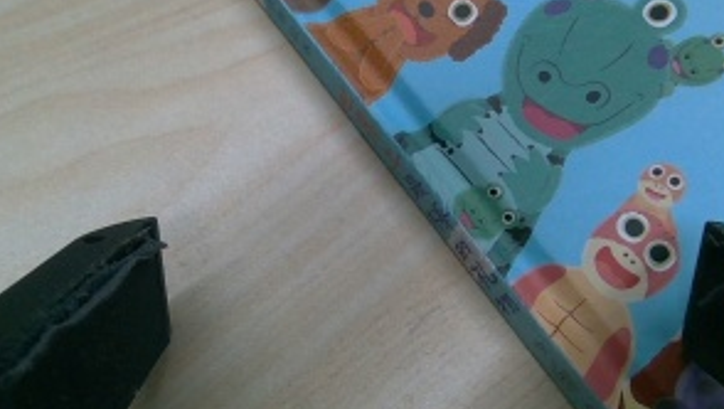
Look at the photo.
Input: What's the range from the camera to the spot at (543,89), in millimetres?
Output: 113
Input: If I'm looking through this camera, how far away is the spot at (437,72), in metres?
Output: 0.115
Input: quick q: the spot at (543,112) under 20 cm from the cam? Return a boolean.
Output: true
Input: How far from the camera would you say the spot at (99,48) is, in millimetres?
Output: 126
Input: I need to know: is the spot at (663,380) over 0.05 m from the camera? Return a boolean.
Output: true
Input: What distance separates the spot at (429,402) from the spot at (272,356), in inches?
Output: 1.3
